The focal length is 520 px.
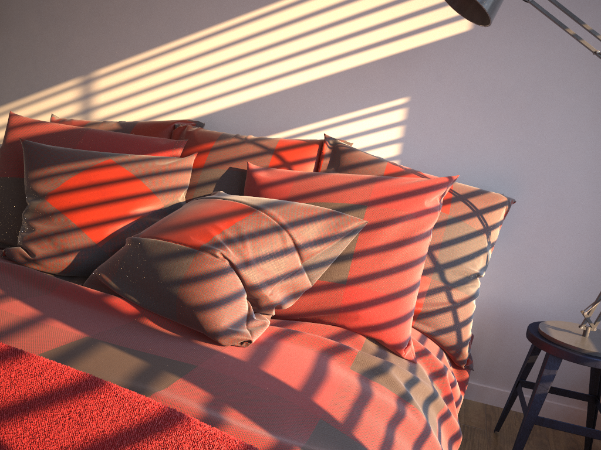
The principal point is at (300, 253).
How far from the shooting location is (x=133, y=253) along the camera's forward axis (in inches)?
56.9

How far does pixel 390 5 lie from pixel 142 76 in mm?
1182

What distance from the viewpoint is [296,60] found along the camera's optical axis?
2.23 m

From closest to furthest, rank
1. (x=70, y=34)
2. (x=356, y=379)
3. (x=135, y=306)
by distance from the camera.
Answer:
1. (x=356, y=379)
2. (x=135, y=306)
3. (x=70, y=34)

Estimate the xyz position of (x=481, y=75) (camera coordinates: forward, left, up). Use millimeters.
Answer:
(2014, -702, 692)

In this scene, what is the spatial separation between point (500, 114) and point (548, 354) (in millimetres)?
941

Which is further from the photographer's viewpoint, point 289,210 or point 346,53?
point 346,53

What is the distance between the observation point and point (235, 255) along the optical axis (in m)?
1.34

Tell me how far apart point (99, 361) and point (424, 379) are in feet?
2.78

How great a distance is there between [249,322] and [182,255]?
0.80 ft

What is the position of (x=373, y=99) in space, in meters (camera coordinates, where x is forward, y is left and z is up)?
(2.16, -0.30, 0.64)

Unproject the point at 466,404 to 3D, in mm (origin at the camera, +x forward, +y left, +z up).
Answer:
(2196, -703, -639)

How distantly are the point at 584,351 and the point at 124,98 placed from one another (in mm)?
2218

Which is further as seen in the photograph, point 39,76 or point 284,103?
point 39,76

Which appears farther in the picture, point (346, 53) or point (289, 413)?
point (346, 53)

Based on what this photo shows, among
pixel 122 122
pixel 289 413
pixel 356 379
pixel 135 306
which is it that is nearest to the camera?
pixel 289 413

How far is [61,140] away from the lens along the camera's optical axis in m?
2.00

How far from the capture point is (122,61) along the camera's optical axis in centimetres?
248

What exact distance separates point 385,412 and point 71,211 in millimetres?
1171

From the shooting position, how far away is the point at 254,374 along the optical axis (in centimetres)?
110

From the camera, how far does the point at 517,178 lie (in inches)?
80.2

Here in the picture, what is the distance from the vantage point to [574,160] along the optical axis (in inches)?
77.4

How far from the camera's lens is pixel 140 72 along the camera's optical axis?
2467mm
